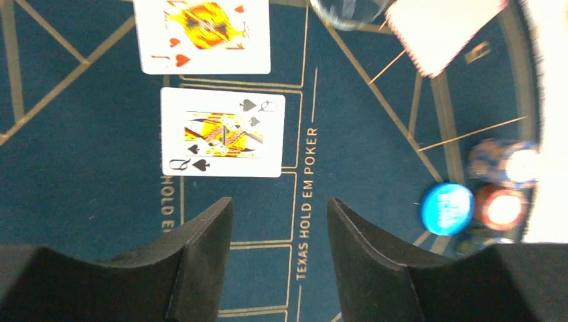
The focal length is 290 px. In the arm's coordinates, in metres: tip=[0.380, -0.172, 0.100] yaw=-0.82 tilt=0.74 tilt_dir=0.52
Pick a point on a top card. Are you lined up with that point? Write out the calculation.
Top card: at (201, 37)
Where the gripper would land, going straight down: (261, 172)
Gap right in the picture ~ -0.042 m
Gap up in the picture ~ 0.098 m
Picture right, in the arm's axes = (cos(yaw), sin(yaw)) = (cos(-0.82), sin(-0.82)) = (0.682, -0.731)
Picture up, in the arm's axes = (-sin(yaw), cos(yaw)) = (0.731, 0.682)
Move = gap right * picture right + gap up * picture up = -0.042 * (0.682, -0.731) + 0.098 * (0.731, 0.682) = (0.043, 0.098) m
New position = tip + move = (0.380, -0.172) + (0.043, 0.098) = (0.423, -0.074) m
Length of the move = sqrt(0.043**2 + 0.098**2) = 0.107 m
Lined up (within 0.02 m)? 0.107 >= 0.02, so no
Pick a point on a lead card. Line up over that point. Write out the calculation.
Lead card: at (222, 125)
Where the gripper would land, going straight down: (261, 172)
Gap right in the picture ~ -0.030 m
Gap up in the picture ~ 0.036 m
Picture right, in the arm's axes = (cos(yaw), sin(yaw)) = (cos(-0.82), sin(-0.82)) = (0.682, -0.731)
Picture up, in the arm's axes = (-sin(yaw), cos(yaw)) = (0.731, 0.682)
Move = gap right * picture right + gap up * picture up = -0.030 * (0.682, -0.731) + 0.036 * (0.731, 0.682) = (0.006, 0.046) m
New position = tip + move = (0.380, -0.172) + (0.006, 0.046) = (0.386, -0.126) m
Length of the move = sqrt(0.006**2 + 0.046**2) = 0.046 m
Lined up before moving (within 0.02 m)? 0.046 >= 0.02, so no
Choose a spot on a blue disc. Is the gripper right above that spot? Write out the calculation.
Blue disc: at (448, 200)
Where the gripper would land, going straight down: (261, 172)
Gap right in the picture ~ 0.169 m
Gap up in the picture ~ -0.032 m
Picture right, in the arm's axes = (cos(yaw), sin(yaw)) = (cos(-0.82), sin(-0.82)) = (0.682, -0.731)
Picture up, in the arm's axes = (-sin(yaw), cos(yaw)) = (0.731, 0.682)
Move = gap right * picture right + gap up * picture up = 0.169 * (0.682, -0.731) + (-0.032) * (0.731, 0.682) = (0.092, -0.145) m
New position = tip + move = (0.380, -0.172) + (0.092, -0.145) = (0.472, -0.317) m
Length of the move = sqrt(0.092**2 + (-0.145)**2) = 0.172 m
Lined up (within 0.02 m)? 0.172 >= 0.02, so no
